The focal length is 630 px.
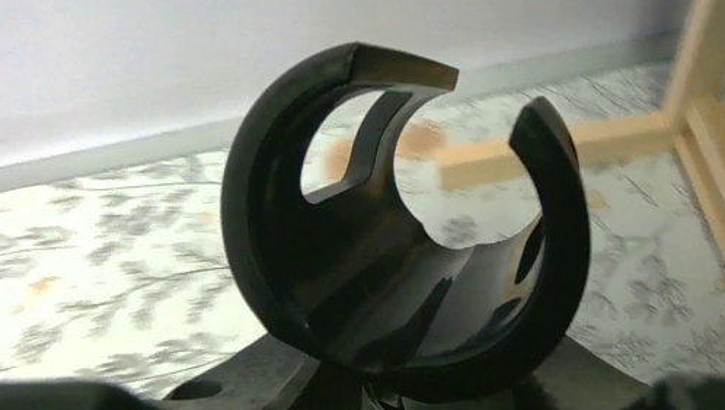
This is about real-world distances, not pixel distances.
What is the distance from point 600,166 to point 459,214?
83 mm

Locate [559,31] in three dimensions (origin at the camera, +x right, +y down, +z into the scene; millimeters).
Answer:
(125, -110, 388)

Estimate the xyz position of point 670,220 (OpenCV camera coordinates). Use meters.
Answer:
(0.161, 0.008, 0.315)

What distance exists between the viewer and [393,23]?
37.2 centimetres

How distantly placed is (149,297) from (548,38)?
0.933 feet

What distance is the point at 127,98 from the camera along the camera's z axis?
1.319ft

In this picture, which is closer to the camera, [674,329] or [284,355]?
[284,355]

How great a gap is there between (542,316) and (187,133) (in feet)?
1.222

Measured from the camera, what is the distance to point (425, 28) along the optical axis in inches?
14.86

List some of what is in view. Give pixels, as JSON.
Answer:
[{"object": "empty stand", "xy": [409, 249]}]

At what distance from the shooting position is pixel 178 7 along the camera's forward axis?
348 mm

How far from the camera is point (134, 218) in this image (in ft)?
1.270

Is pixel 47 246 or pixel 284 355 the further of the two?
pixel 47 246

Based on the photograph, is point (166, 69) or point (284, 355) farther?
point (166, 69)

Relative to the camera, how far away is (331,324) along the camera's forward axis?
3.34 inches

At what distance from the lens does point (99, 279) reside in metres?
0.369

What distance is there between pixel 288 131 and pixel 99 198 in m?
0.352

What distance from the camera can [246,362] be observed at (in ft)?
0.290
